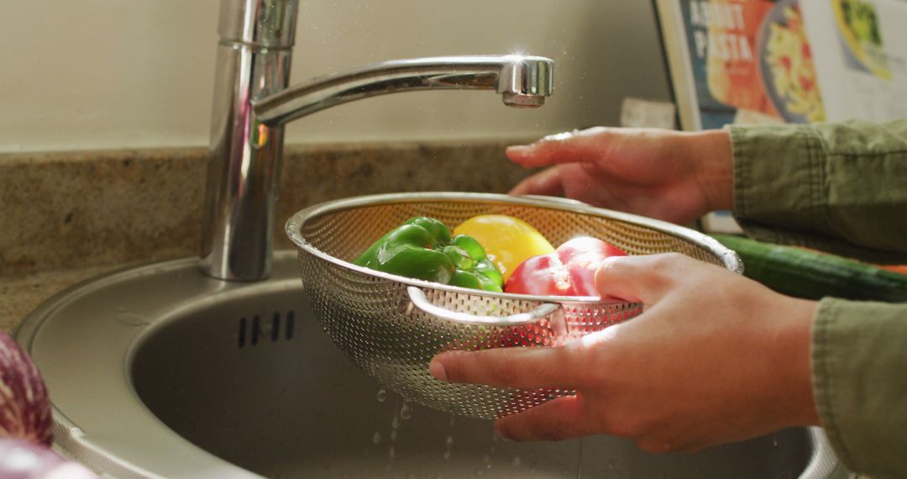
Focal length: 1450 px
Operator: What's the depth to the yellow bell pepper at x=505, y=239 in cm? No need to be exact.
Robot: 84 cm
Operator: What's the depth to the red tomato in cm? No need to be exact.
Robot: 77 cm
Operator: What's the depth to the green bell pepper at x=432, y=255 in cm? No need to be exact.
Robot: 76 cm
